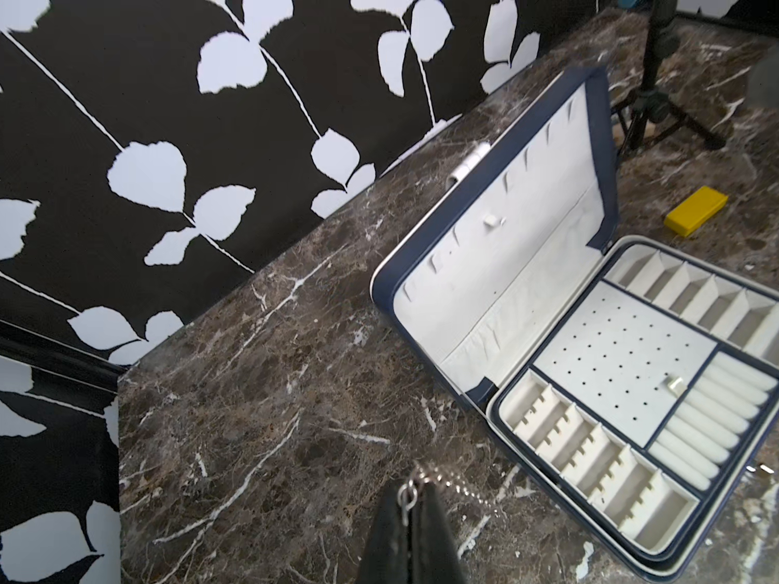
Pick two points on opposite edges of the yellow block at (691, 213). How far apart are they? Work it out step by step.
Physical size ≈ 6.6 cm
Opposite edges: (672, 230), (718, 191)
Apparent size = √((718 − 672)² + (230 − 191)²) = 60 px
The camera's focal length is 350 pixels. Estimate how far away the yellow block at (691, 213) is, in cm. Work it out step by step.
Depth = focal length × physical size ÷ apparent size = 350 × 6.6 ÷ 60 = 38.5 cm
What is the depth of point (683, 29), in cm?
57.1
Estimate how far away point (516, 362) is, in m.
0.332
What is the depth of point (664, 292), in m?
0.315
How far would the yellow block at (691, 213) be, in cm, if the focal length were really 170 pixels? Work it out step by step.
Depth = focal length × physical size ÷ apparent size = 170 × 6.6 ÷ 60 = 18.7 cm
